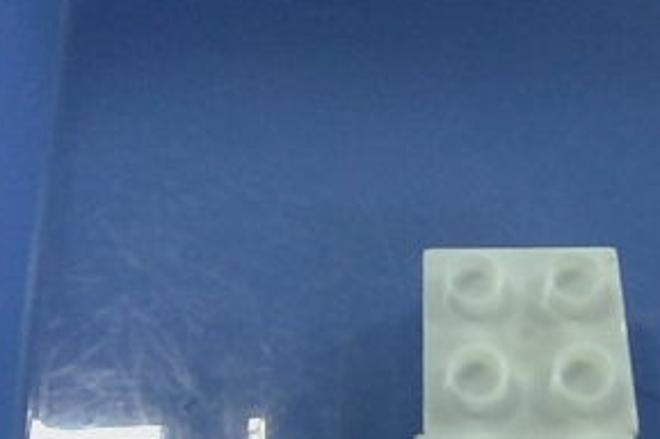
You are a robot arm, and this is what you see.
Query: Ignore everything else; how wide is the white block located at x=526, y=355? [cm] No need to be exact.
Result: The real width of the white block located at x=526, y=355 is roughly 3 cm.
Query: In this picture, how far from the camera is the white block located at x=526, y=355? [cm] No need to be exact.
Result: The white block located at x=526, y=355 has a depth from the camera of 16 cm.
